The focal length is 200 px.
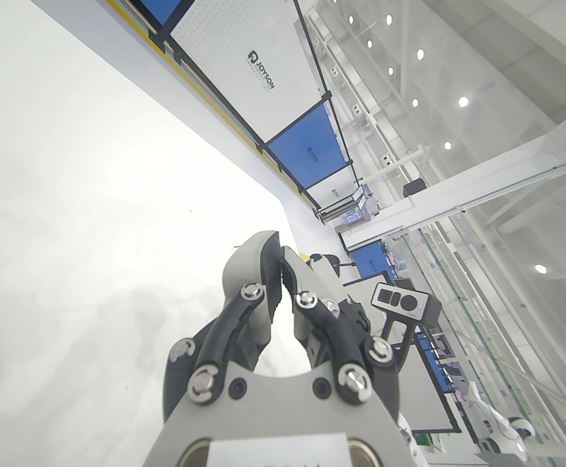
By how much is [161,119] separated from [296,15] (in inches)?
61.40

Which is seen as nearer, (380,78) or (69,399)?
(69,399)

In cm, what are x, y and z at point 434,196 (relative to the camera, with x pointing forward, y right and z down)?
(265.2, 215.3, -51.6)

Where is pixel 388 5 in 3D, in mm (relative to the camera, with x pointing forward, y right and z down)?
(3255, 1873, -3803)

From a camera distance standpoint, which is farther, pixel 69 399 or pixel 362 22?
pixel 362 22

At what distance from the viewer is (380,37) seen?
3608 millimetres

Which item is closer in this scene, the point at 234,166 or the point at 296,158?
the point at 234,166

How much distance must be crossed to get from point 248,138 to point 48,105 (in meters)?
2.02

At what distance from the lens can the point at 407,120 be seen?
384.2 centimetres

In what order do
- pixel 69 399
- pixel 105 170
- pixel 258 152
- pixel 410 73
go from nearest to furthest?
pixel 69 399
pixel 105 170
pixel 258 152
pixel 410 73

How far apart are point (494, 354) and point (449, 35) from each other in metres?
4.93

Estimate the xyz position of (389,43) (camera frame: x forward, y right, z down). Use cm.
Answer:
(352.3, 205.2, -342.3)

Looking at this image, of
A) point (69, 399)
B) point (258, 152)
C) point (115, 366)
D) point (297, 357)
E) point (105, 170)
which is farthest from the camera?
point (258, 152)

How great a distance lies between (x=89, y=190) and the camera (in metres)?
0.21

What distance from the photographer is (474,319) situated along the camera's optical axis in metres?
3.49

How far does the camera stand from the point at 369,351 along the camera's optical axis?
0.07 m

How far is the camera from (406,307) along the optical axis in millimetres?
219

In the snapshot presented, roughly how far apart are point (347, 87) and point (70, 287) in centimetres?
507.1

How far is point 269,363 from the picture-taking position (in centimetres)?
35.4

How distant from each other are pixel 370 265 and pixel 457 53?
10.208 feet

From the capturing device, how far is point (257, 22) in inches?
49.73

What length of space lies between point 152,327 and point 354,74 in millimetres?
5481

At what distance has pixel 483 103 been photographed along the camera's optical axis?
8.236 feet
